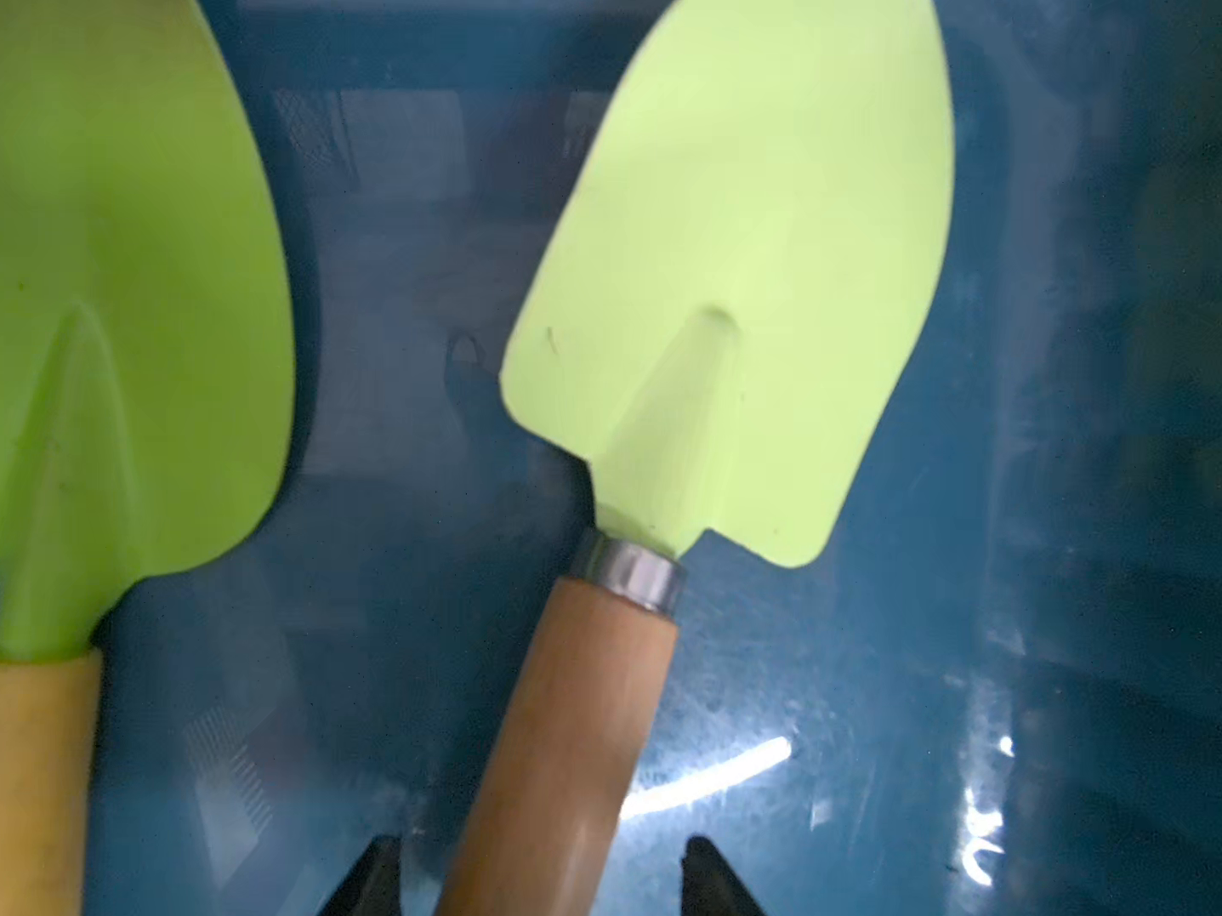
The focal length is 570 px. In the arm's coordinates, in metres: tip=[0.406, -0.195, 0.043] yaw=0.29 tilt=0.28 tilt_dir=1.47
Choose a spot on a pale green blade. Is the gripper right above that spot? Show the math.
Pale green blade: at (730, 266)
Going straight down, the gripper lands at: (550, 817)
Error right in the picture ≈ 0.030 m
Error up in the picture ≈ 0.084 m
Picture right, in the arm's axes = (cos(yaw), sin(yaw)) = (cos(0.29), sin(0.29)) = (0.958, 0.286)
Picture up, in the arm's axes = (-sin(yaw), cos(yaw)) = (-0.286, 0.958)
Move = error right × picture right + error up × picture up = 0.030 × (0.958, 0.286) + 0.084 × (-0.286, 0.958) = (0.005, 0.089) m
New position = tip + move = (0.406, -0.195) + (0.005, 0.089) = (0.411, -0.106) m
Length of the move = √(0.005² + 0.089²) = 0.089 m
Lined up (within 0.02 m)? 0.089 ≥ 0.02, so no
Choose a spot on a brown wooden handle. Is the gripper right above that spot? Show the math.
Brown wooden handle: at (554, 749)
Going straight down, the gripper lands at: (550, 817)
Error right in the picture ≈ -0.001 m
Error up in the picture ≈ 0.016 m
Picture right, in the arm's axes = (cos(yaw), sin(yaw)) = (cos(0.29), sin(0.29)) = (0.958, 0.286)
Picture up, in the arm's axes = (-sin(yaw), cos(yaw)) = (-0.286, 0.958)
Move = error right × picture right + error up × picture up = -0.001 × (0.958, 0.286) + 0.016 × (-0.286, 0.958) = (-0.006, 0.015) m
New position = tip + move = (0.406, -0.195) + (-0.006, 0.015) = (0.400, -0.180) m
Length of the move = √((-0.006)² + 0.015²) = 0.016 m
Lined up (within 0.02 m)? 0.016 < 0.02, so yes
